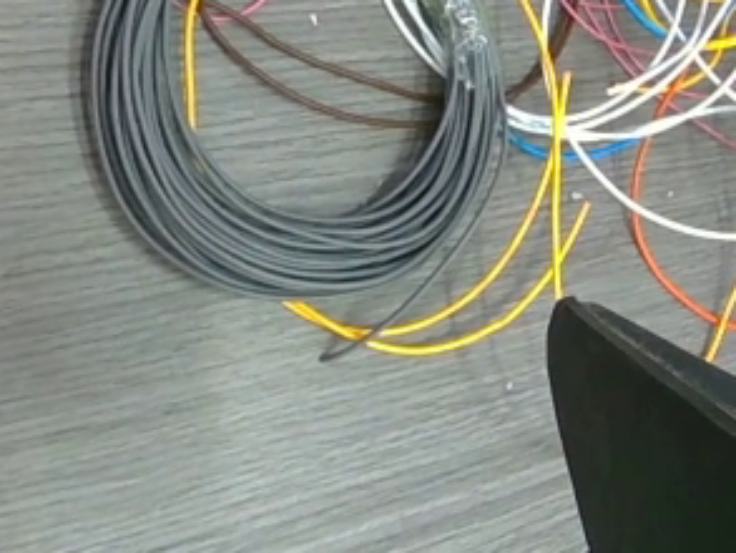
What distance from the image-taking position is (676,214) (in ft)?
1.129

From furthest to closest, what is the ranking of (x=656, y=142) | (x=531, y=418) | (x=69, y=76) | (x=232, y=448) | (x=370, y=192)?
1. (x=656, y=142)
2. (x=531, y=418)
3. (x=370, y=192)
4. (x=232, y=448)
5. (x=69, y=76)

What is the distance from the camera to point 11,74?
22.9 centimetres

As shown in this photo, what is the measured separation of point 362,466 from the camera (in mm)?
280

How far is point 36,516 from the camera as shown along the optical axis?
0.233 metres

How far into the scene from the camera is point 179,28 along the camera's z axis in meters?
0.250

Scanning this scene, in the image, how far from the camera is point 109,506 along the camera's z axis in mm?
243

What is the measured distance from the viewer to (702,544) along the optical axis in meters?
0.103

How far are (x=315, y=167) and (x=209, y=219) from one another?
0.039 meters

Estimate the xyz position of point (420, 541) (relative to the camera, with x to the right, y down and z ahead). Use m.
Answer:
(0.014, 0.075, 0.290)

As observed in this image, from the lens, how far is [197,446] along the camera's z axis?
0.835 ft

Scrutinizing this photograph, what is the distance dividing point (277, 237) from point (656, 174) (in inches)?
5.85

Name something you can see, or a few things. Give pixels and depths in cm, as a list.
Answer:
- grey coil (234, 224): 25.1 cm

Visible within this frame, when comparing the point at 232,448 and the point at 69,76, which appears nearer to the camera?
the point at 69,76

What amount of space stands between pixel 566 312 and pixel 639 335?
21 mm

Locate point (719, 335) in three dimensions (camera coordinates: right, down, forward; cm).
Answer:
(12.1, 2.0, 35.3)

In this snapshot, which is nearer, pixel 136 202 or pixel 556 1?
pixel 136 202

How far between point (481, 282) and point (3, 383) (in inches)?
5.28
